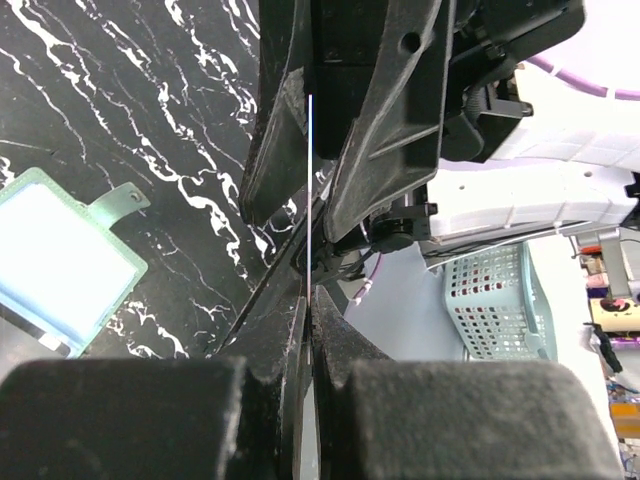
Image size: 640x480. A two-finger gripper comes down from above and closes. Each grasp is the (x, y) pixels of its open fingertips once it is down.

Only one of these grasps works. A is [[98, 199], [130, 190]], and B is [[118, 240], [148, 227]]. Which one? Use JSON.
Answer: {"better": "A", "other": "slips"}

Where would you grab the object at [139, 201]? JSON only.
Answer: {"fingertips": [[111, 162], [129, 244]]}

